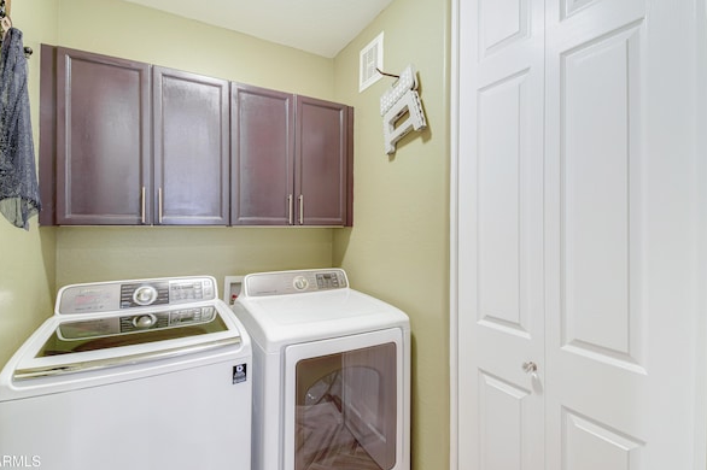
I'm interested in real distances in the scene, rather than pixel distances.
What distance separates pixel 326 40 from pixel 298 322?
6.09ft

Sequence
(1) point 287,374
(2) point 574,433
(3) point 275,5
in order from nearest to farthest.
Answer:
(2) point 574,433
(1) point 287,374
(3) point 275,5

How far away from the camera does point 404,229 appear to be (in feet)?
5.41

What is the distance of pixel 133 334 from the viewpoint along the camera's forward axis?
1229mm

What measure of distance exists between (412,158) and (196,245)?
1.41m

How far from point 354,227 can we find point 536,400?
1327mm

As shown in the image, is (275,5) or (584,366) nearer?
(584,366)

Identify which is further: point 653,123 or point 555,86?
point 555,86

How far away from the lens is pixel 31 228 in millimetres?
1219

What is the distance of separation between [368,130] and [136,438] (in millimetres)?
1802

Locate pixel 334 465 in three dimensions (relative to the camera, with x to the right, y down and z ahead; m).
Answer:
(-0.09, 1.06, 1.44)

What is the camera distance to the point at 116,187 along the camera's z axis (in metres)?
1.41

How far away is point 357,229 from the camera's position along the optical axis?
205 cm

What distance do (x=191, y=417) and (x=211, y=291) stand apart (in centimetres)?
71

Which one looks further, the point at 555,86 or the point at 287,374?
the point at 287,374

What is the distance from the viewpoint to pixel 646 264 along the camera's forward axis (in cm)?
86

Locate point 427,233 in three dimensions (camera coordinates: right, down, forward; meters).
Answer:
(0.36, -0.01, 1.50)

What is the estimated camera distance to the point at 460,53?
1377mm

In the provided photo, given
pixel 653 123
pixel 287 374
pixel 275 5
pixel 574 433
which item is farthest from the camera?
pixel 275 5

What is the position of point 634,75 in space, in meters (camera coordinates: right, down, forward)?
(0.78, -0.45, 0.87)

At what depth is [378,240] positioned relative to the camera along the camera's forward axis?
6.07 ft

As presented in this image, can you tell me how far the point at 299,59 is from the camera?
7.13 feet

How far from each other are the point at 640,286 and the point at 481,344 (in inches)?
23.0
